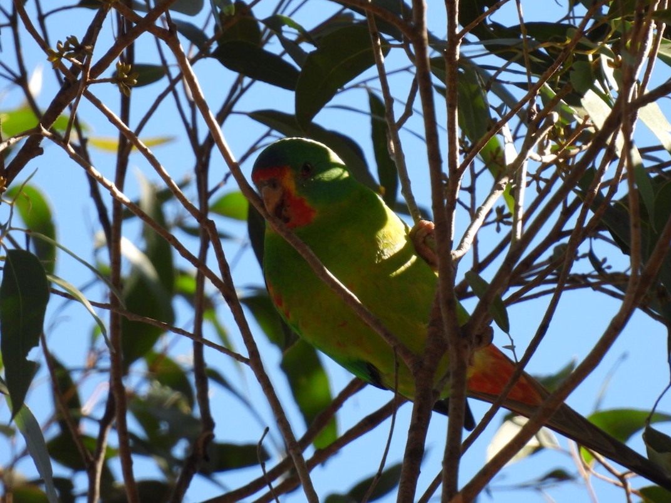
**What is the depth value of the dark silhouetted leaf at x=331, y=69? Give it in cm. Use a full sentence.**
From the viewpoint of this photo, the dark silhouetted leaf at x=331, y=69 is 44.0 centimetres away.

